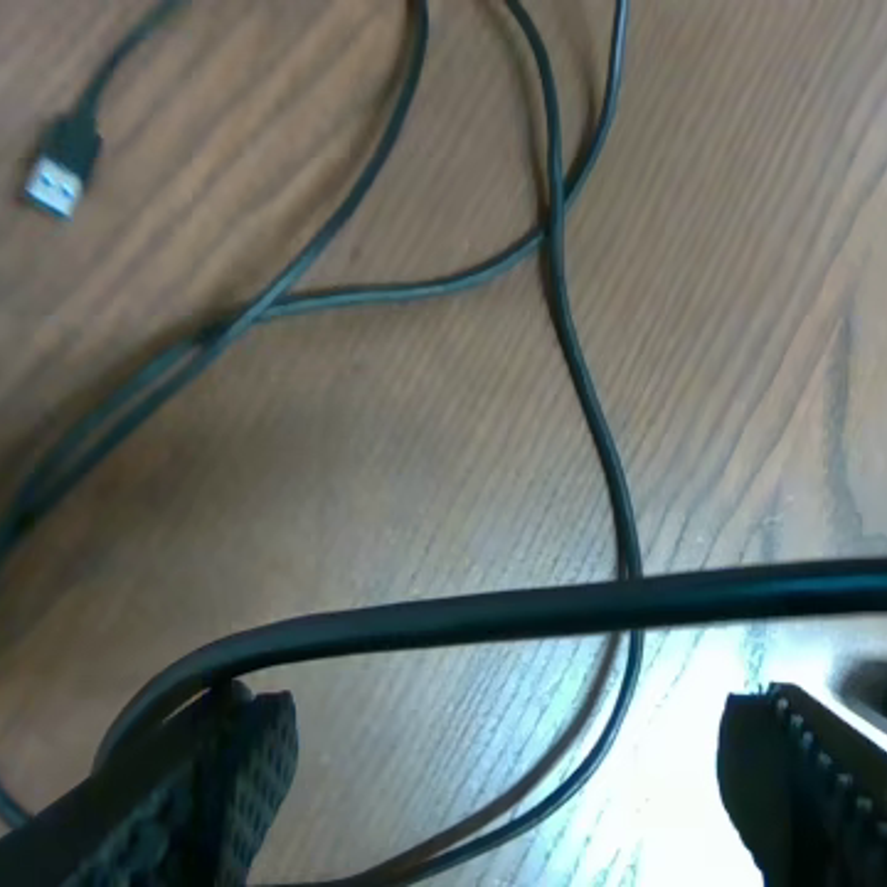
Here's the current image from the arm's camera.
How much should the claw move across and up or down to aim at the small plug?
left 13.4 centimetres, up 4.8 centimetres
